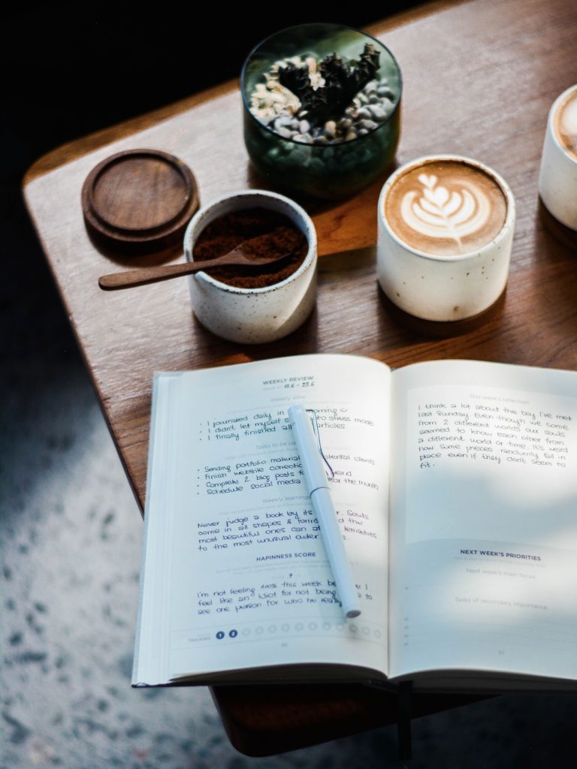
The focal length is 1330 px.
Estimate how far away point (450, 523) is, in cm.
77.2
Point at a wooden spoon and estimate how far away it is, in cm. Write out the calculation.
Location: (186, 268)
Edge pixels: (98, 284), (291, 251)
Apparent size = sqrt((291 - 98)**2 + (284 - 251)**2) = 196 px
Actual size ~ 12.4 cm
Distance = focal length * actual size / apparent size = 1330 * 12.4 / 196 = 84.1 cm
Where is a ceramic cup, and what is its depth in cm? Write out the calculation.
Location: (445, 236)
Edge pixels: (439, 320), (451, 155)
Apparent size = sqrt((451 - 439)**2 + (320 - 155)**2) = 165 px
Actual size ~ 10.6 cm
Distance = focal length * actual size / apparent size = 1330 * 10.6 / 165 = 85.4 cm
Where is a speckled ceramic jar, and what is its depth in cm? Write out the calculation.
Location: (253, 302)
Edge pixels: (253, 190), (253, 342)
Apparent size = 342 - 190 = 152 px
Actual size ~ 9.8 cm
Distance = focal length * actual size / apparent size = 1330 * 9.8 / 152 = 85.8 cm
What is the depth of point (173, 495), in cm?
80.0
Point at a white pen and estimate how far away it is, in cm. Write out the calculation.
Location: (324, 508)
Edge pixels: (294, 405), (354, 616)
Apparent size = sqrt((354 - 294)**2 + (616 - 405)**2) = 219 px
Actual size ~ 12.7 cm
Distance = focal length * actual size / apparent size = 1330 * 12.7 / 219 = 77.1 cm
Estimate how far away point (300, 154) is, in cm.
87.8
